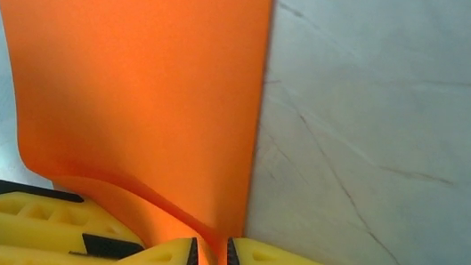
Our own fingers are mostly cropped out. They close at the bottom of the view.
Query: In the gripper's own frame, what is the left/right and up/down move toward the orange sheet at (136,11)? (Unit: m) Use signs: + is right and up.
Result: (-0.018, 0.060)
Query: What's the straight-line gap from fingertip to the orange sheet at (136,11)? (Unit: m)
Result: 0.065
